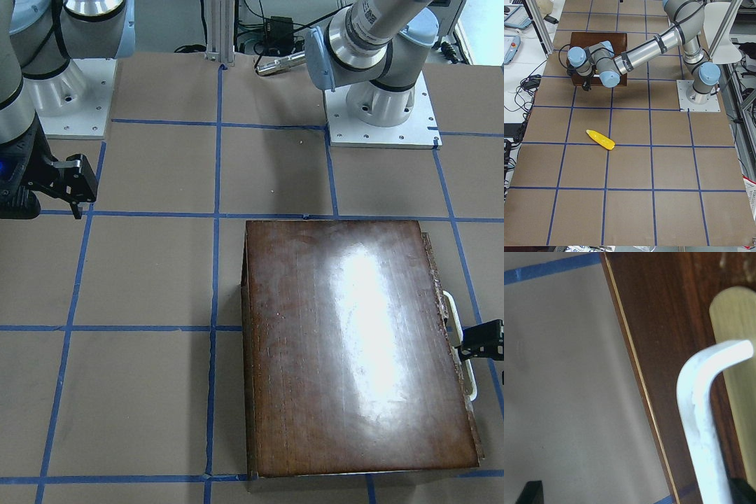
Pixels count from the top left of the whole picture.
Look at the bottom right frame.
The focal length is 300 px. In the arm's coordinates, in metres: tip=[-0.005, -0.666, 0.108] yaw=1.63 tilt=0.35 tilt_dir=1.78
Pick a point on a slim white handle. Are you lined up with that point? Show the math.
Slim white handle: pixel (704, 435)
Going straight down, the gripper lands at: (580, 436)
Gap right in the image ≈ 0.015 m
Gap up in the image ≈ 0.035 m
Image right, in the arm's axes = (cos(yaw), sin(yaw)) = (cos(1.63), sin(1.63)) = (-0.059, 0.998)
Image up, in the arm's axes = (-sin(yaw), cos(yaw)) = (-0.998, -0.059)
Move = gap right × image right + gap up × image up = 0.015 × (-0.059, 0.998) + 0.035 × (-0.998, -0.059) = (-0.036, 0.013) m
Goal = tip + move = (-0.005, -0.666) + (-0.036, 0.013) = (-0.041, -0.653) m
Length of the move = √((-0.036)² + 0.013²) = 0.038 m
Lined up (within 0.02 m)? 0.038 ≥ 0.02, so no
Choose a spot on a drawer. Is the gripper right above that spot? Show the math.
Drawer: pixel (665, 352)
Going straight down, the gripper lands at: (580, 436)
Gap right in the image ≈ 0.041 m
Gap up in the image ≈ 0.072 m
Image right, in the arm's axes = (cos(yaw), sin(yaw)) = (cos(1.63), sin(1.63)) = (-0.059, 0.998)
Image up, in the arm's axes = (-sin(yaw), cos(yaw)) = (-0.998, -0.059)
Move = gap right × image right + gap up × image up = 0.041 × (-0.059, 0.998) + 0.072 × (-0.998, -0.059) = (-0.074, 0.037) m
Goal = tip + move = (-0.005, -0.666) + (-0.074, 0.037) = (-0.079, -0.629) m
Length of the move = √((-0.074)² + 0.037²) = 0.083 m
Lined up (within 0.02 m)? 0.083 ≥ 0.02, so no
